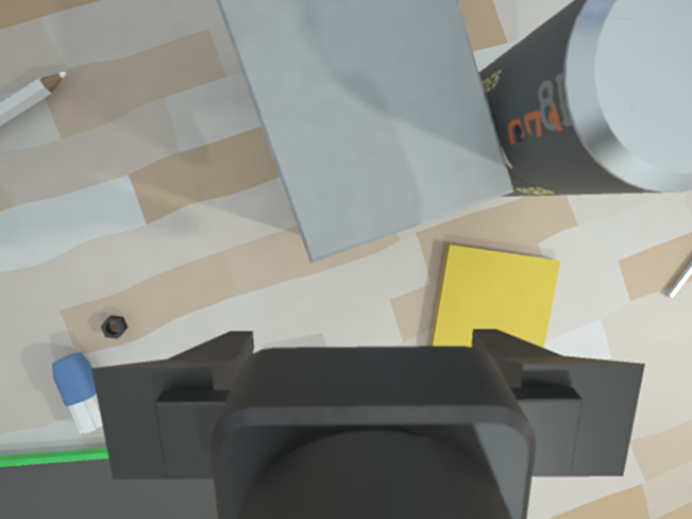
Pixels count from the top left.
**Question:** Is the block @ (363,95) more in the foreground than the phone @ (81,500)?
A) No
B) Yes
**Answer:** B)

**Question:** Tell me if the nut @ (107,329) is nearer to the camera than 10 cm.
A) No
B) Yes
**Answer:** A)

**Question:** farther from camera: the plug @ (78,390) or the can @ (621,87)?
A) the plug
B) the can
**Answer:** A)

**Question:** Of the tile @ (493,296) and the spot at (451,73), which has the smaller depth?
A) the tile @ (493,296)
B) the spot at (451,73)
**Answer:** B)

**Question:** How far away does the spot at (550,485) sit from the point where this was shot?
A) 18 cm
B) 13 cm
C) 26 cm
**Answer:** C)

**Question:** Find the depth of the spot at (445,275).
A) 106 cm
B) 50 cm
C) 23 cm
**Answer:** C)

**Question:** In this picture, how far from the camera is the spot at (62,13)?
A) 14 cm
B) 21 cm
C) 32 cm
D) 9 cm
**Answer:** B)

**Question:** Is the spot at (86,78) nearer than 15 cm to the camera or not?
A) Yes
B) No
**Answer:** B)

